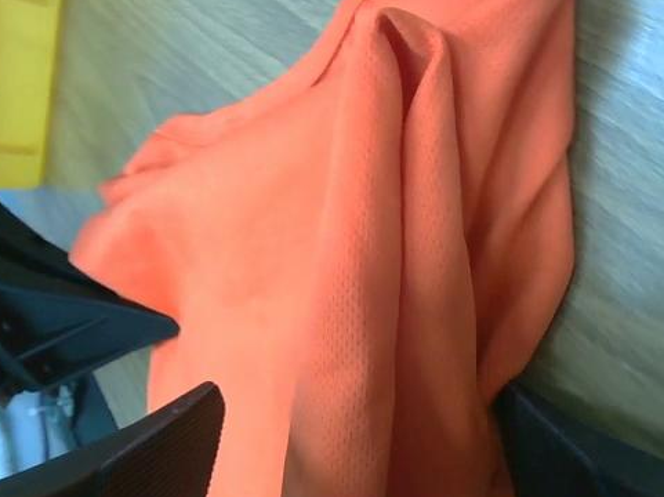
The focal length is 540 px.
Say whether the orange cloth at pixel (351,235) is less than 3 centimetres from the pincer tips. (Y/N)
N.
